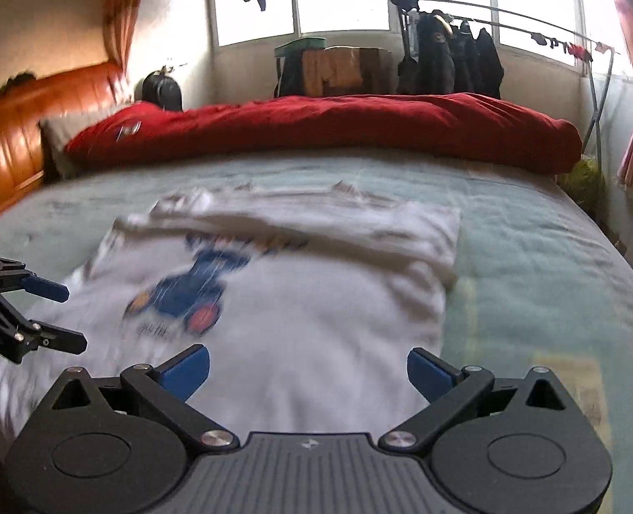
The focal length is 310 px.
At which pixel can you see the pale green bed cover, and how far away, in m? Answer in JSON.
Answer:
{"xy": [529, 258], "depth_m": 0.300}

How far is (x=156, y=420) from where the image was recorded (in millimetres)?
62

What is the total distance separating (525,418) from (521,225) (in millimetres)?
401

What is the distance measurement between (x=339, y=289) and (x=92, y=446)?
0.755 feet

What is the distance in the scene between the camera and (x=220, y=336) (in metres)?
0.22

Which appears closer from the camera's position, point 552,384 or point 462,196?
point 552,384

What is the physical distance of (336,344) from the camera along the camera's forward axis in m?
0.21

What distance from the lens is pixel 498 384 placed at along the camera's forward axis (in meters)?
0.08

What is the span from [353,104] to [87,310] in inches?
27.55

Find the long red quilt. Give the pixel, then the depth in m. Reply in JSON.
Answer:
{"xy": [341, 125], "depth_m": 0.686}

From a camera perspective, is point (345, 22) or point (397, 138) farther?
point (345, 22)

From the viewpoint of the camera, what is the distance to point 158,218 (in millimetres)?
397

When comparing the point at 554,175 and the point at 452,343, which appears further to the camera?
the point at 554,175

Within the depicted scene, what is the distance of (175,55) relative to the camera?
182.7cm

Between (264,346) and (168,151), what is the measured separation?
82.4 cm

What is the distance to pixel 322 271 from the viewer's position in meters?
0.28

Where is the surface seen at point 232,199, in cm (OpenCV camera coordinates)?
(-12.3, -8.6, 44.0)

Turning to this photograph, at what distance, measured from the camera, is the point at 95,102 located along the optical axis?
1220 millimetres

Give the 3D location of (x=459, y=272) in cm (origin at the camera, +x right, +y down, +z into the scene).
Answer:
(14.1, 1.4, 28.3)
